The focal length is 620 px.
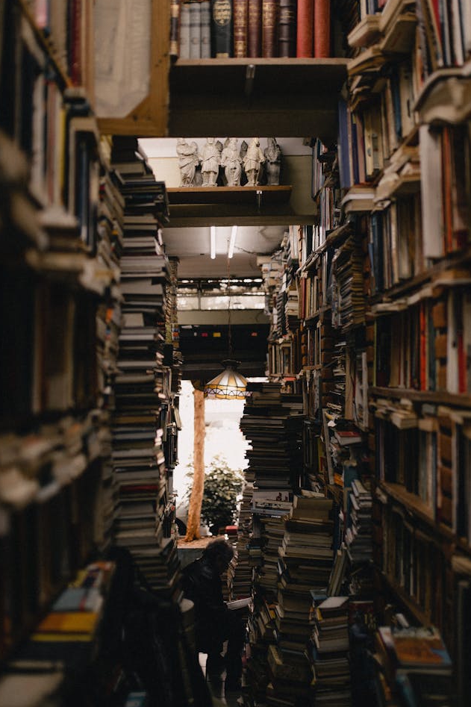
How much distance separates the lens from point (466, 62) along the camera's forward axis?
5.26 ft

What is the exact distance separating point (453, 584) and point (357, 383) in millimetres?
1408

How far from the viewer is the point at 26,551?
1.35m

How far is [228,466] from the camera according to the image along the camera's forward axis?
10682 millimetres

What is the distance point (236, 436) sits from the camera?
14.3 metres

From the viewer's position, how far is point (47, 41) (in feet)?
4.90

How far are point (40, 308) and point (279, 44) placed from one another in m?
2.33

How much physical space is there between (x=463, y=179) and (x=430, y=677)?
131cm

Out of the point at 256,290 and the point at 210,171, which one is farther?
the point at 256,290

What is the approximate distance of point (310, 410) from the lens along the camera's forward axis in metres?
4.82

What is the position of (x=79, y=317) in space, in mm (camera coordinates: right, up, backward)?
(-438, 101, -1728)

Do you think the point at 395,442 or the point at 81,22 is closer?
the point at 81,22

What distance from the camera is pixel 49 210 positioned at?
1148 mm

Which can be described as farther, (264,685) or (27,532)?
(264,685)

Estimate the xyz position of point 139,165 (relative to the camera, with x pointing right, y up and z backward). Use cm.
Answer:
(-42, 83, -267)

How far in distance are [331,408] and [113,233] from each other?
1931 millimetres

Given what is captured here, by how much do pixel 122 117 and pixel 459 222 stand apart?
4.21ft

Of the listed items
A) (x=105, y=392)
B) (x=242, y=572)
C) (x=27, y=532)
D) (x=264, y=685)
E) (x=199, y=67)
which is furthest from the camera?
(x=242, y=572)

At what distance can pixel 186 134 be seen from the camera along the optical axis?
3.56 m

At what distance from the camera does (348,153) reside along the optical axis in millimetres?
2787

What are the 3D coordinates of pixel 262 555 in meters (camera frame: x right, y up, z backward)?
(0.19, -1.45, -4.49)

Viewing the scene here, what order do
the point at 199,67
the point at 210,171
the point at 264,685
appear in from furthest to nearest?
the point at 210,171 > the point at 264,685 > the point at 199,67

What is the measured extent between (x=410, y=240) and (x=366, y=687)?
1.94 meters
